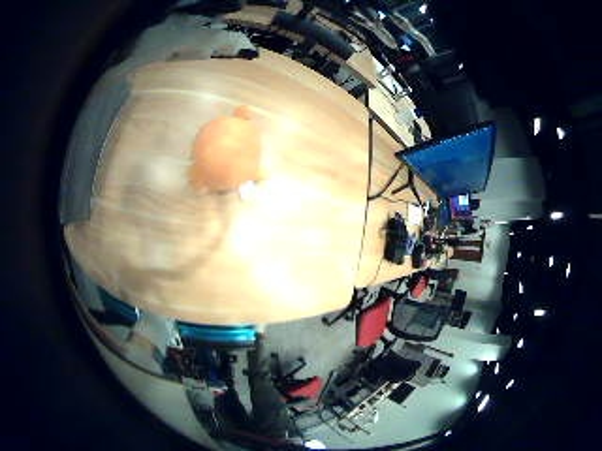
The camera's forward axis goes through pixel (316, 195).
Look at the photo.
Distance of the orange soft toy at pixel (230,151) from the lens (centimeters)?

Around 15.1 cm

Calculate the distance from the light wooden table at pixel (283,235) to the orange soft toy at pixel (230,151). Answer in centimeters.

Around 20.1 cm

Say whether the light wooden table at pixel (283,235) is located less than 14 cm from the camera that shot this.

No

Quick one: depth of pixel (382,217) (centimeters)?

Around 56.9 cm

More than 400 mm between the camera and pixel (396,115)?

Yes

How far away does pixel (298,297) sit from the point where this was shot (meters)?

Around 0.305 m

